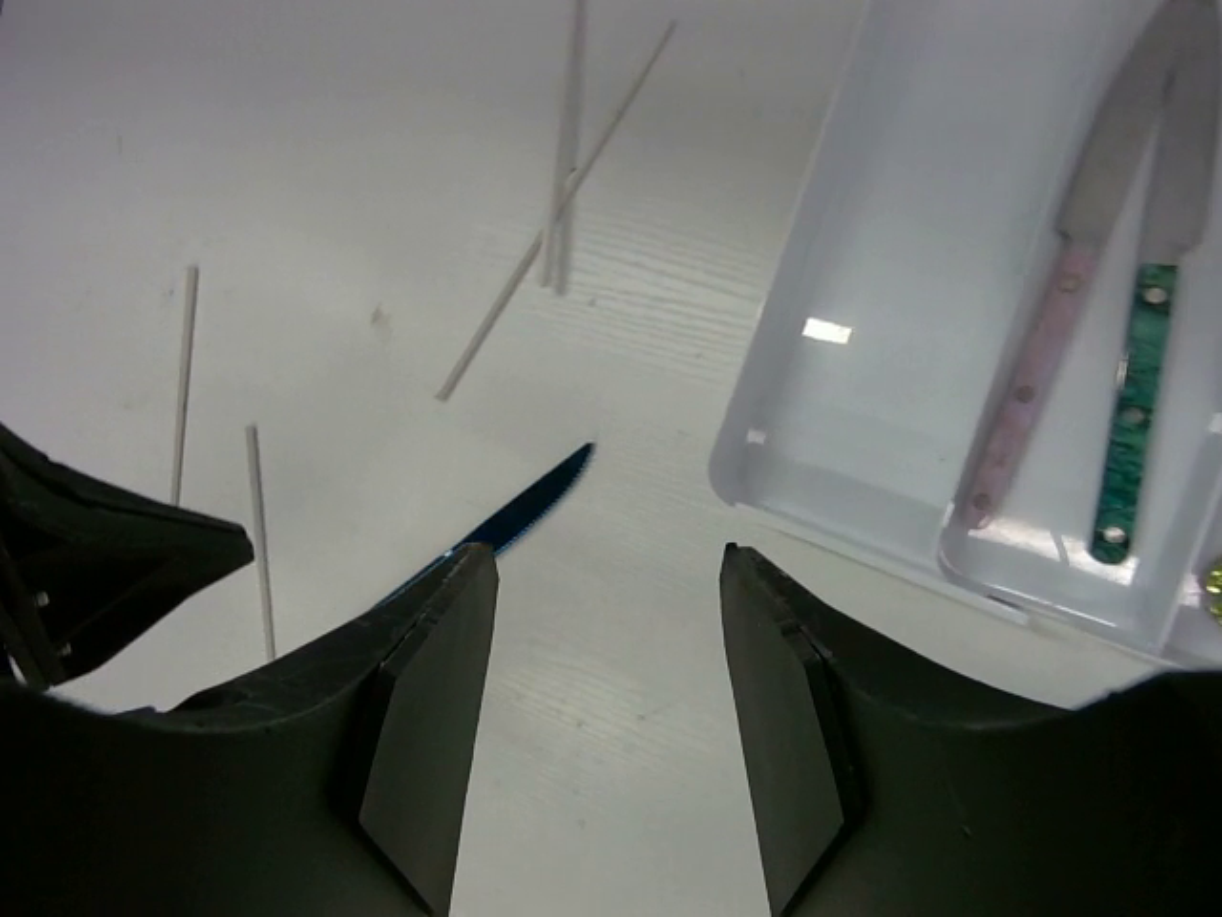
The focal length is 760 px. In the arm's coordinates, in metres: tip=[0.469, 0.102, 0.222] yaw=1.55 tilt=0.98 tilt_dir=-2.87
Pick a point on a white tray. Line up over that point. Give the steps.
White tray: at (913, 262)
Where the gripper would land: (794, 527)
Gap right in the image ≈ 0.055 m
Gap up in the image ≈ 0.115 m
Image right, in the arm's axes = (cos(yaw), sin(yaw)) = (cos(1.55), sin(1.55)) = (0.021, 1.000)
Image up, in the arm's axes = (-sin(yaw), cos(yaw)) = (-1.000, 0.021)
Move = gap right · image right + gap up · image up = 0.055 · (0.021, 1.000) + 0.115 · (-1.000, 0.021) = (-0.114, 0.057) m
Goal = tip + move = (0.469, 0.102) + (-0.114, 0.057) = (0.355, 0.159) m
Length of the move = √((-0.114)² + 0.057²) = 0.127 m
Lined up already (within 0.02 m)? 0.127 ≥ 0.02, so no
